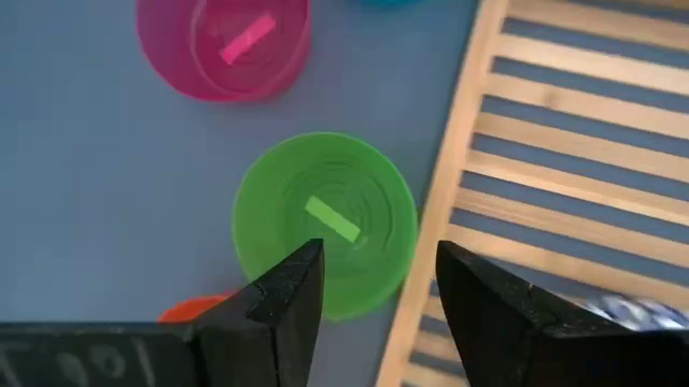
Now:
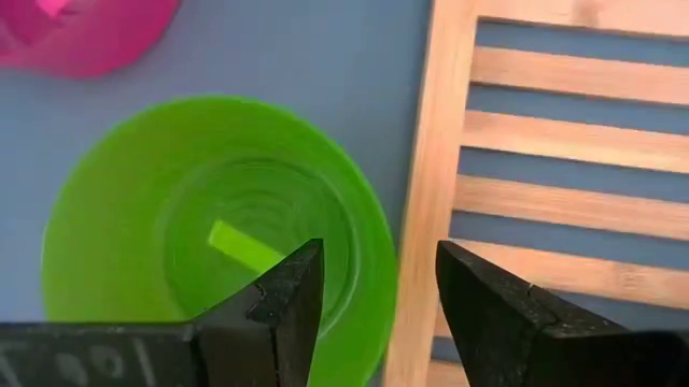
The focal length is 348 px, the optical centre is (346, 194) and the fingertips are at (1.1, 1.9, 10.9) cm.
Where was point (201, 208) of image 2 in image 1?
[304, 188]
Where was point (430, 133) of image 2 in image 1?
[445, 160]
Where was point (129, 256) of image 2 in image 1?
[263, 212]
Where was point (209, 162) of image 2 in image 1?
[313, 163]
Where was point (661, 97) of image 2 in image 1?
[587, 155]
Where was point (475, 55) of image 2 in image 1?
[479, 116]
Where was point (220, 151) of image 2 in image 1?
[321, 158]
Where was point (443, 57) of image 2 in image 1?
[459, 116]
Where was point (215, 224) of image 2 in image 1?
[310, 198]
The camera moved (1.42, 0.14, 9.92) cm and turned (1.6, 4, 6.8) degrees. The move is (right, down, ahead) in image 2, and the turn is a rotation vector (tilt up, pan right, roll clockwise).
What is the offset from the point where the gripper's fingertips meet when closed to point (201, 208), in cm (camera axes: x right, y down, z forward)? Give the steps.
In image 1: (304, 188)
Lens distortion: small
Without the rotation = (304, 188) rotated by (-1.6, -4, -6.8) degrees = (279, 204)
Disparity in x = 279 − 201 = 78 px
Pixels from centre = 279 − 346 = -67 px
Depth = (focal length × move right − pixels from centre × move ahead) / disparity = (348 × 1.42 − (-67) × 9.92) / 78 = (494.16 − (-664.64)) / 78 = 1158.8 / 78 = 14.9 cm
Right of the camera = (x − centre x) × depth / focal length = (201 − 346) × 14.9 / 348 = -6.2 cm
Down from the camera = (y − centre y) × depth / focal length = (208 − 194) × 14.9 / 348 = 0.6 cm
Offset = (right, down, depth) − fingertips = (-6.2, 0.6, 14.9) − (1.1, 1.9, 10.9) = (-7.3, -1.3, 4.0) cm
Between the fingers? no
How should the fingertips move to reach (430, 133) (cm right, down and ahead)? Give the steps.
In image 1: (445, 160)
Lens distortion: small
Without the rotation = (445, 160) rotated by (-1.6, -4, -6.8) degrees = (415, 160)
Disparity in y = 160 − 133 = 27 px
Pixels from centre = 160 − 194 = -34 px
Depth = (focal length × move down − pixels from centre × move ahead) / disparity = (348 × 0.14 − (-34) × 9.92) / 27 = (48.72 − (-337.28)) / 27 = 386 / 27 = 14.3 cm
Right of the camera = (x − centre x) × depth / focal length = (430 − 346) × 14.3 / 348 = 3.5 cm
Down from the camera = (y − centre y) × depth / focal length = (133 − 194) × 14.3 / 348 = -2.5 cm
Offset = (right, down, depth) − fingertips = (3.5, -2.5, 14.3) − (1.1, 1.9, 10.9) = (2.4, -4.4, 3.4) cm
Between the fingers? no
